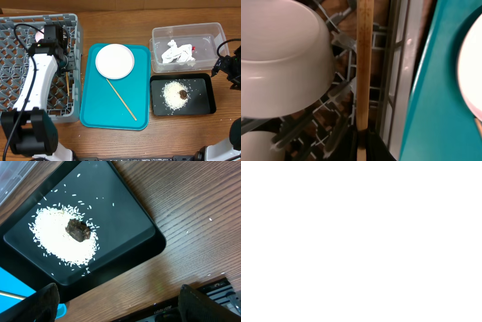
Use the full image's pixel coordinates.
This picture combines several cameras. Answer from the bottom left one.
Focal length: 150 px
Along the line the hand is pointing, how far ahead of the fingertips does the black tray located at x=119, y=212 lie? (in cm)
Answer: 17.8
